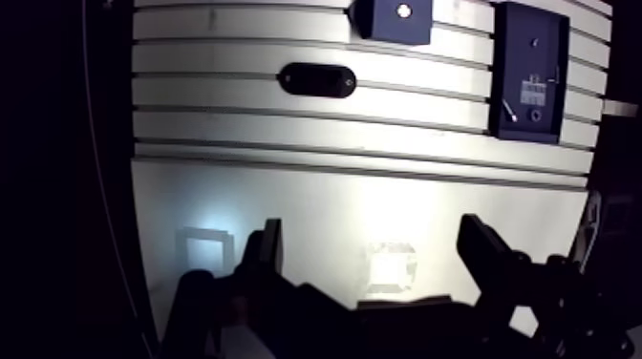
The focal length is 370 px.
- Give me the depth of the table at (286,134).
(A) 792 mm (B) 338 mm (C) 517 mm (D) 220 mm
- C
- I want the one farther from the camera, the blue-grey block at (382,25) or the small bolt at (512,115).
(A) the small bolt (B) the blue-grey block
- A
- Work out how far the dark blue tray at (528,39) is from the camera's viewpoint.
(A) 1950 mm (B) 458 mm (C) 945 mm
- B
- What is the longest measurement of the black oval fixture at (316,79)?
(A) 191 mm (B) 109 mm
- B
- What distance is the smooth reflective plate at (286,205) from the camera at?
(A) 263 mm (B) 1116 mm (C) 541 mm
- C
